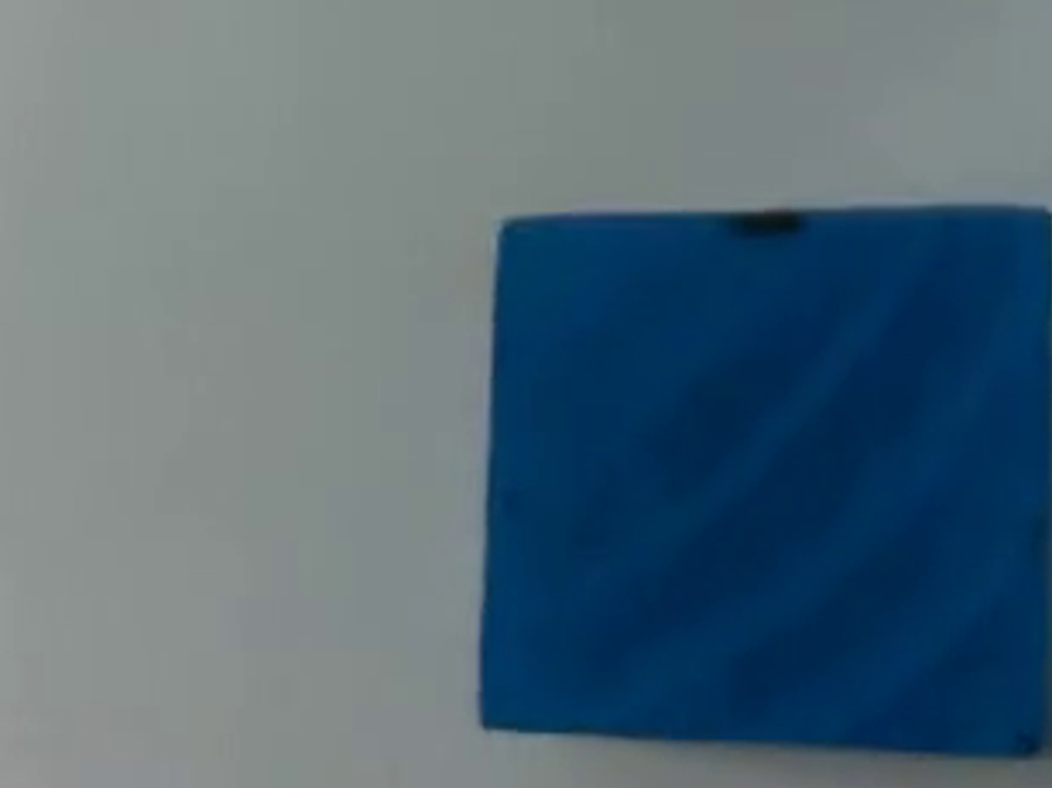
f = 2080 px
Input: What's the minimum gripper opening that fits around the blue cube seen at (x=769, y=481)?
Output: 4.8 centimetres
Input: depth of the blue cube seen at (x=769, y=481)
Output: 18.7 centimetres
